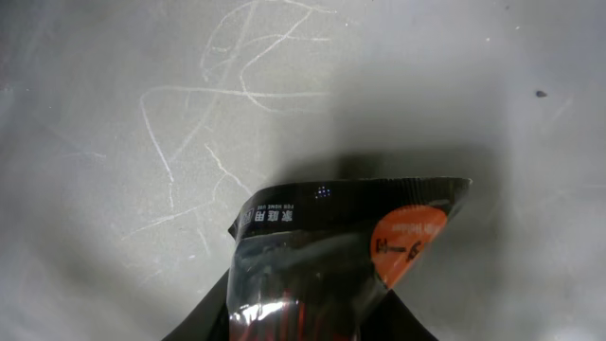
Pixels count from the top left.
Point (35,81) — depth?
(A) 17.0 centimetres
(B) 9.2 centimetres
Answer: B
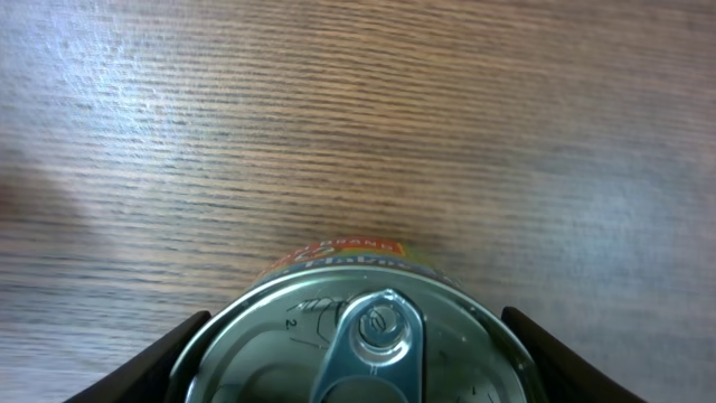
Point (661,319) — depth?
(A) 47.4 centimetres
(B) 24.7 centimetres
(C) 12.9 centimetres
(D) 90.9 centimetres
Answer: C
